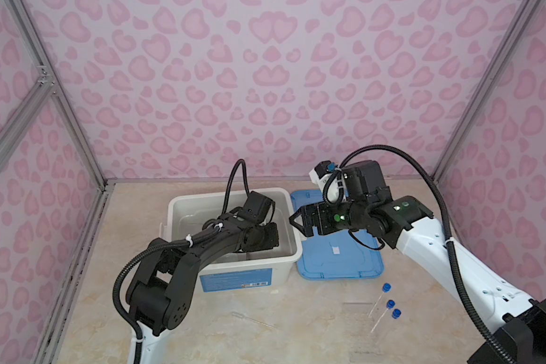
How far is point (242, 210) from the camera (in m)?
0.82
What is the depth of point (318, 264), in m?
1.01
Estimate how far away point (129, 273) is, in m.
0.51
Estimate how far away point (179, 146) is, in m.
1.16
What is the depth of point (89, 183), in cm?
121.5
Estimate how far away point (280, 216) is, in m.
1.01
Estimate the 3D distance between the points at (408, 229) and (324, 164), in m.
0.24
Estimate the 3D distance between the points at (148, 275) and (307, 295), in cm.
51.0
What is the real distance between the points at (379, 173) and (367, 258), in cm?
46.4
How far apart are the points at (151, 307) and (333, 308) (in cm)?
53.7
